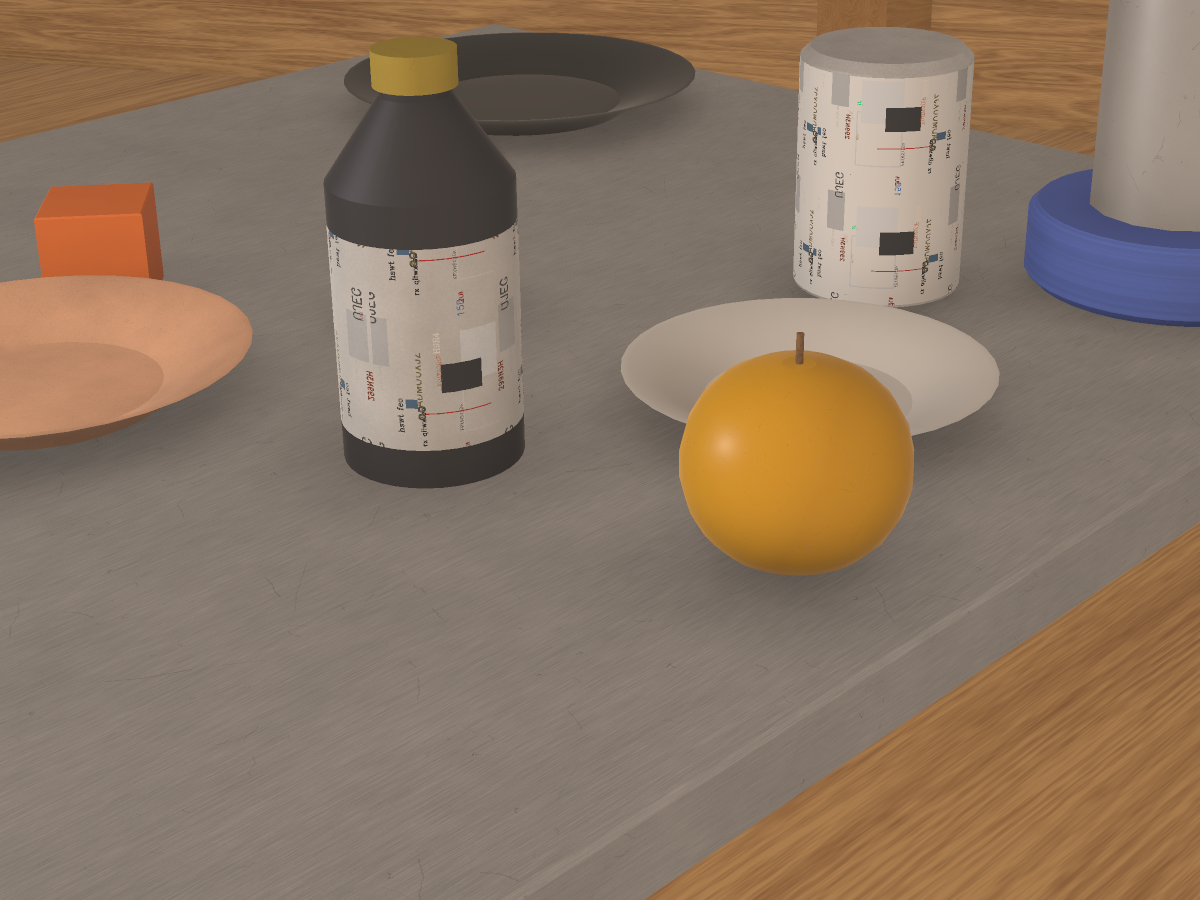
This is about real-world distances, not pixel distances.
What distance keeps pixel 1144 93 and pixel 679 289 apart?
8.54 inches

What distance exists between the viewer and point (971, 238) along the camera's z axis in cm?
94.3

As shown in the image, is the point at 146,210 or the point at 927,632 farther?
the point at 146,210

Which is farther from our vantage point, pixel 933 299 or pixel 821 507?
pixel 933 299

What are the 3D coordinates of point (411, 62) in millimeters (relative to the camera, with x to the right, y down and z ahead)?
(-63, -130, 658)

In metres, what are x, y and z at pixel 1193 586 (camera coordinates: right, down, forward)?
(0.690, 0.159, 2.281)

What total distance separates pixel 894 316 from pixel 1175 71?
0.16m

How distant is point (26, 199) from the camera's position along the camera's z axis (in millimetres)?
1017

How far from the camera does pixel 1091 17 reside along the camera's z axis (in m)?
3.87

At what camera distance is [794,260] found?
879mm

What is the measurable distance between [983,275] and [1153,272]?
0.299 ft

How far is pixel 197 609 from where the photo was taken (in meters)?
0.63

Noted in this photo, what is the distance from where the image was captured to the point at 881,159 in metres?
0.82

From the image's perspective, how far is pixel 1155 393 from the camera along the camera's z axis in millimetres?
774

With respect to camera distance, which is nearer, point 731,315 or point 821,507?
point 821,507

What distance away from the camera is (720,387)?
62.7 cm

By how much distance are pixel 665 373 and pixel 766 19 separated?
341.7 cm
